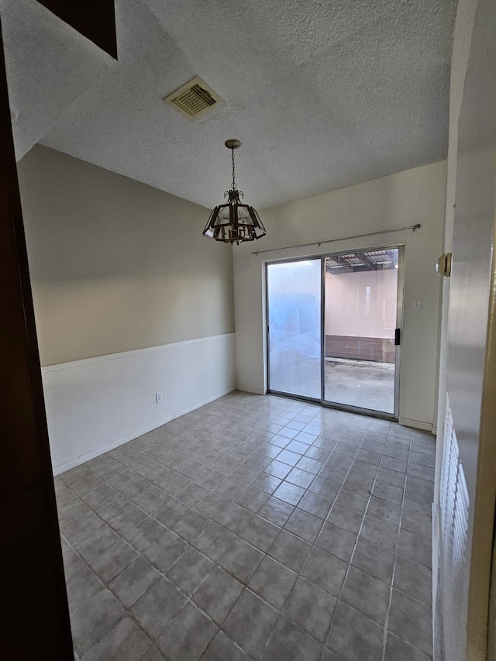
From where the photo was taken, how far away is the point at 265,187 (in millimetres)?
3072

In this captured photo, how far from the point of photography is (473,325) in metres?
0.41

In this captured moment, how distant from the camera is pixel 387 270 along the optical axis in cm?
307

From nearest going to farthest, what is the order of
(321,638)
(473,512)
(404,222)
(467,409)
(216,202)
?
(473,512) → (467,409) → (321,638) → (404,222) → (216,202)

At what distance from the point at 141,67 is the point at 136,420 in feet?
9.61

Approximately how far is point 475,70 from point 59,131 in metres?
2.62

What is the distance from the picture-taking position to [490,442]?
0.30 m

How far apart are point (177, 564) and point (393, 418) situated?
8.79 feet

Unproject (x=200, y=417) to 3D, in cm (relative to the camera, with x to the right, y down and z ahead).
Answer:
(-61, 111, 335)

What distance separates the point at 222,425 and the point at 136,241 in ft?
7.53

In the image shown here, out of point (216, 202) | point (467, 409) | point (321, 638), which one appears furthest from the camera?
point (216, 202)

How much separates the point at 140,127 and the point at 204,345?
2485mm

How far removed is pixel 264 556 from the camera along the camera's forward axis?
1479 mm

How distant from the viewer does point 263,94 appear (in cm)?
173

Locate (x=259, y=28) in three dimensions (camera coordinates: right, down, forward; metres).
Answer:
(0.06, -1.53, 1.33)

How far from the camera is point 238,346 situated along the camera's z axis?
4.29 meters

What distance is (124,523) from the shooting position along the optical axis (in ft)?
5.66

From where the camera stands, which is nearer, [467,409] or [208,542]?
[467,409]

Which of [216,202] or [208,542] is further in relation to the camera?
[216,202]

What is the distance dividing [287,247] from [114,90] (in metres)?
2.42

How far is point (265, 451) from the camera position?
253 centimetres

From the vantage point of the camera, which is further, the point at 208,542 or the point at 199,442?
the point at 199,442

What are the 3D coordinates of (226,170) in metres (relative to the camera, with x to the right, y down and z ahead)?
(-0.22, -1.63, 2.68)
